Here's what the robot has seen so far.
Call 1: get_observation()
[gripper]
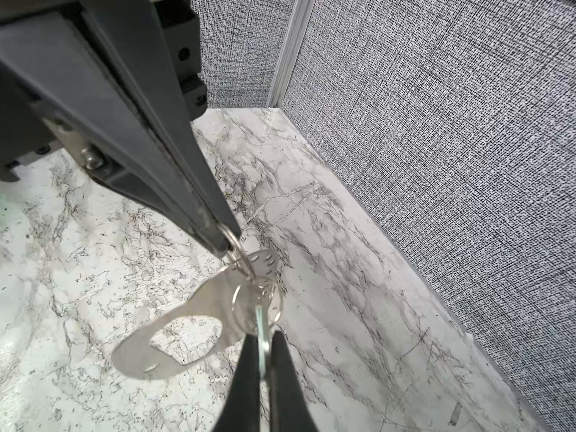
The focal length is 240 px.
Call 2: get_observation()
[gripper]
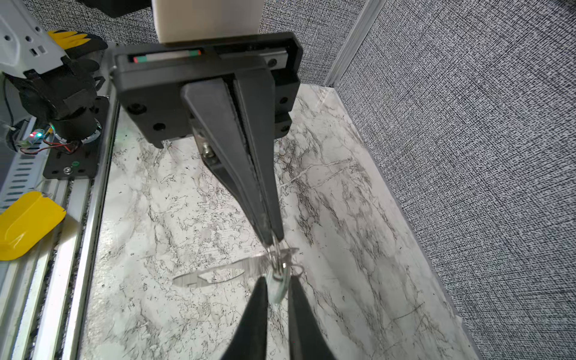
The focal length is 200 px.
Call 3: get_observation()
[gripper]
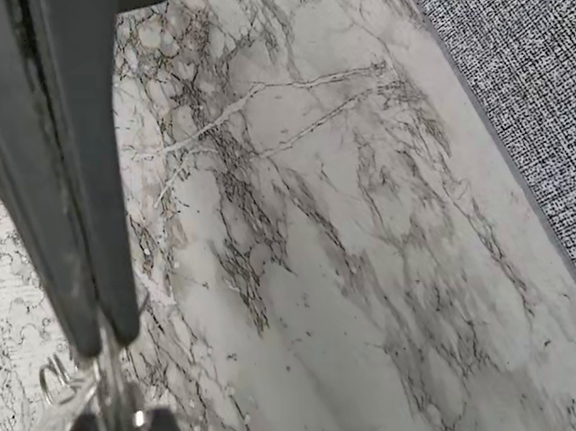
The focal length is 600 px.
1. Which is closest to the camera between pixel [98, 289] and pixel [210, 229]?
Between pixel [210, 229] and pixel [98, 289], the nearer to the camera turns out to be pixel [98, 289].
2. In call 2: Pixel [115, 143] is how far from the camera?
Pixel [115, 143] has a depth from the camera of 42.6 cm.
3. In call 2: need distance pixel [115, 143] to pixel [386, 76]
distance from pixel [115, 143] to pixel [386, 76] is roughly 77.4 cm
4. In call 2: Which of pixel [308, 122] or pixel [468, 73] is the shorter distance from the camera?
Between pixel [308, 122] and pixel [468, 73], the one more in the foreground is pixel [468, 73].
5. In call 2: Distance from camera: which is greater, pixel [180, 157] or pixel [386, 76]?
Comparing pixel [180, 157] with pixel [386, 76], the object at greater depth is pixel [386, 76].
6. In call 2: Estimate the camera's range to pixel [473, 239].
The camera is separated from pixel [473, 239] by 47.4 cm.
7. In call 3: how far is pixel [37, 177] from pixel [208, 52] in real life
The distance separating pixel [208, 52] and pixel [37, 177] is roughly 48.4 cm.
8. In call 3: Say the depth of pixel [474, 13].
Pixel [474, 13] appears at a camera distance of 71.5 cm.
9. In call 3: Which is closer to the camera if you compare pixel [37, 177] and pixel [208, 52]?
For pixel [37, 177] versus pixel [208, 52], closer to the camera is pixel [37, 177].
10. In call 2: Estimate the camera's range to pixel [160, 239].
From the lens, pixel [160, 239] is about 36.2 cm away.
